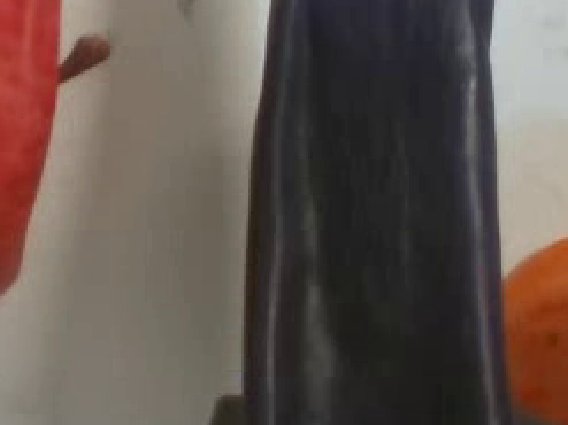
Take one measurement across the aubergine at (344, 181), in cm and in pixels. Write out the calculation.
Physical size ≈ 2.7 cm
Opposite edges: (254, 185), (495, 177)
Apparent size = √((495 − 254)² + (185 − 177)²) = 241 px
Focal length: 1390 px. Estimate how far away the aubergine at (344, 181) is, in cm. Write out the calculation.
Distance from the camera = focal length × physical size ÷ apparent size = 1390 × 2.7 ÷ 241 = 15.6 cm
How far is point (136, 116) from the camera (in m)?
0.240
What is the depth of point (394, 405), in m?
0.149
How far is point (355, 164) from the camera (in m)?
0.154
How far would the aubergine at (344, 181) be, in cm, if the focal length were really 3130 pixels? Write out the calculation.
Distance from the camera = focal length × physical size ÷ apparent size = 3130 × 2.7 ÷ 241 = 35.1 cm
